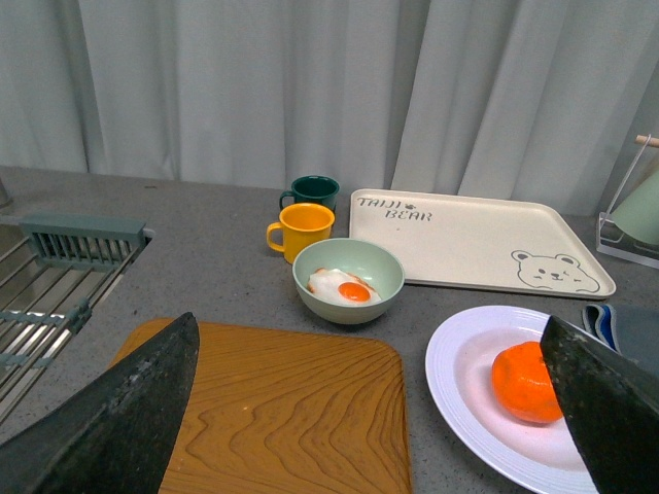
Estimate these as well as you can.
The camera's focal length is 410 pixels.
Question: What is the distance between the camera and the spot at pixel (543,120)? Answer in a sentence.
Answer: The spot at pixel (543,120) is at a depth of 27.2 in.

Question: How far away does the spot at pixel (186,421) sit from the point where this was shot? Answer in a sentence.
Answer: The depth of the spot at pixel (186,421) is 14.3 in.

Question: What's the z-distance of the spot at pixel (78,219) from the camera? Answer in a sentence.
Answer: From the lens, the spot at pixel (78,219) is about 25.7 in away.

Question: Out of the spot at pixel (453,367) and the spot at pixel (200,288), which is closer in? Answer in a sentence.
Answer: From the camera's viewpoint, the closer of the spot at pixel (453,367) and the spot at pixel (200,288) is the spot at pixel (453,367).

